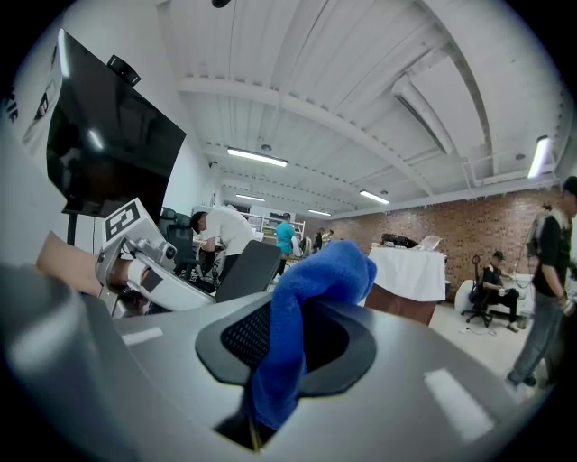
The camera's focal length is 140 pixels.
Guess how far the spot at pixel 360,150 is from the lens.
about 2.33 m
Work out whether the cloth @ 287,320 or the spot at pixel 225,106 is the more distant one.
the spot at pixel 225,106
What distance is there between the spot at pixel 360,150 and the handset @ 250,268?
about 3.06 m
Would you say the spot at pixel 185,222 or the handset @ 250,268 is farther from the camera?
the spot at pixel 185,222
Report the point-to-point distance between the cloth @ 287,320 and the spot at pixel 390,142.
about 3.00 m
The spot at pixel 390,142 closer than 4 m to the lens?
yes
